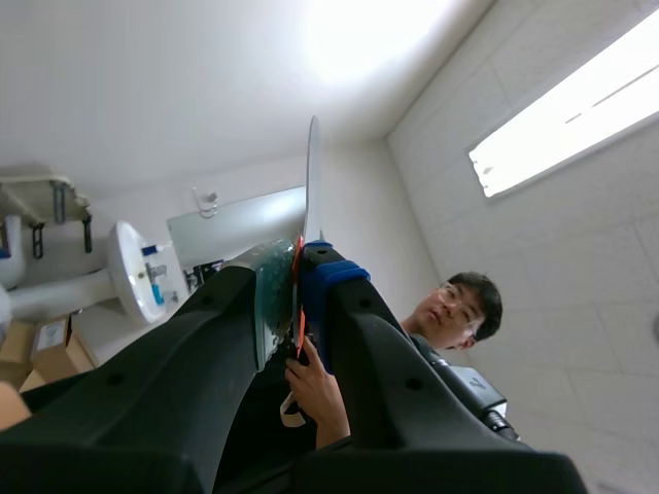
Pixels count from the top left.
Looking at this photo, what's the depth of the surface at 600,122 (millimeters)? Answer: I'd say 1270 mm.
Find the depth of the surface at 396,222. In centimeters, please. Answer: 250.2 cm from the camera.
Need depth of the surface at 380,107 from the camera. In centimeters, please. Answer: 213.7 cm, roughly.
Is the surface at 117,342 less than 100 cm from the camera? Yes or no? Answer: no
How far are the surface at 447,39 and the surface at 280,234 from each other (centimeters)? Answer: About 162.8 cm apart.
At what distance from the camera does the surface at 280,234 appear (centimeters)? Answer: Depth: 282.3 cm.
